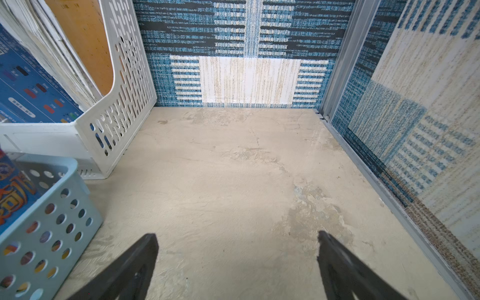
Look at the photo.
Tell me whether the jaws would still fall short of the light blue basket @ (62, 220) once pushed 10 centimeters along their axis. -> No
In the left-right direction, how far is the light blue basket from the fingers, in centimeters? Number only. Count right as positive. -> -16.5
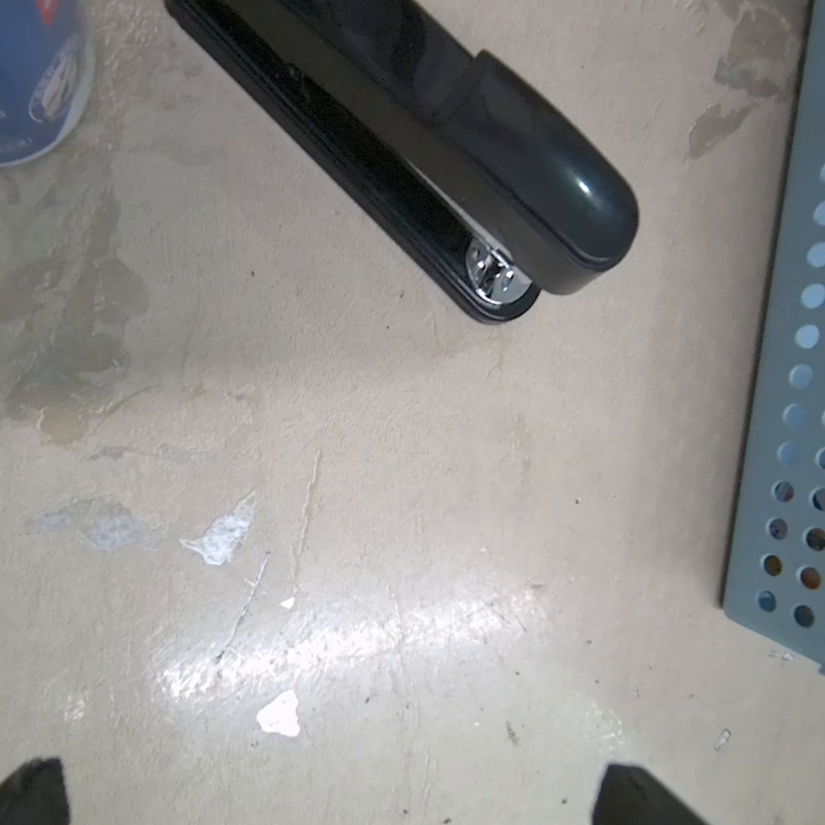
Tell me whether the jaws would still fall short of the black stapler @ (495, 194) once pushed 20 centimeters along their axis. -> No
In the left-right direction, how far is the black stapler from the fingers, in centimeters? Number only. Positive means right. -> 4.2
